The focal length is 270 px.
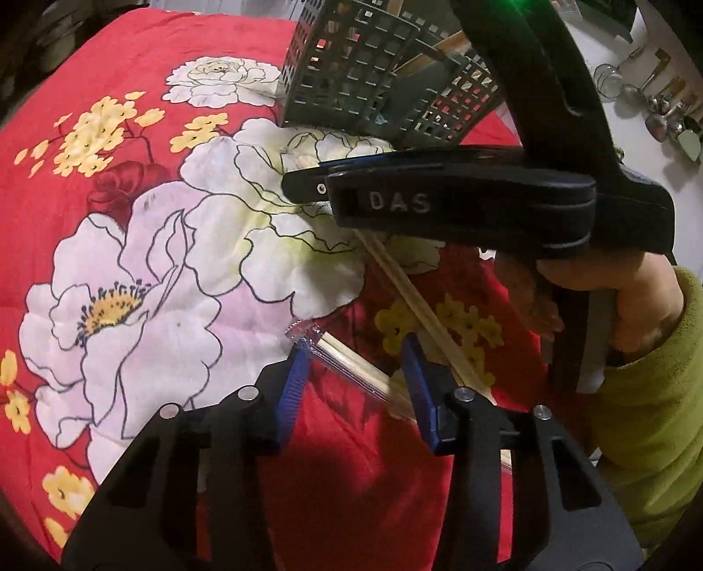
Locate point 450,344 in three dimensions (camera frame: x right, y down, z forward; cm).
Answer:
(5.5, 3.6, 14.1)

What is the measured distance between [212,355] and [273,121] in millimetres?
159

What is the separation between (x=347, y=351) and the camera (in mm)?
115

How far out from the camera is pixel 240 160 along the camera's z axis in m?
0.135

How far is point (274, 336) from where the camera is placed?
10.7 centimetres

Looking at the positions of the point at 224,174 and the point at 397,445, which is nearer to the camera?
the point at 397,445

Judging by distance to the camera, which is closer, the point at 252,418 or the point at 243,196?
the point at 252,418

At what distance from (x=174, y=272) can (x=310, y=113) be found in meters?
0.146

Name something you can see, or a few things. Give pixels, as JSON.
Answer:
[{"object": "yellow-green fleece sleeve", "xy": [650, 395]}]

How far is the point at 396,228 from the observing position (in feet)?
0.260

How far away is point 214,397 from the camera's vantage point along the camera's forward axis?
0.281 feet

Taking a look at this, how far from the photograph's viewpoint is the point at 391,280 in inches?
5.68

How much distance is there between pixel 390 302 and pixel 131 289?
12.4 centimetres

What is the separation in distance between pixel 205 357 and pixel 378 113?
204 mm

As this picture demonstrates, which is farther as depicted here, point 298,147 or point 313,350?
point 298,147

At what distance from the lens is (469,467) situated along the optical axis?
0.047m

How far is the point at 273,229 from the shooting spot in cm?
12.8

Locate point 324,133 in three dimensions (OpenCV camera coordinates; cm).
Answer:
(-1.9, -10.7, 17.8)
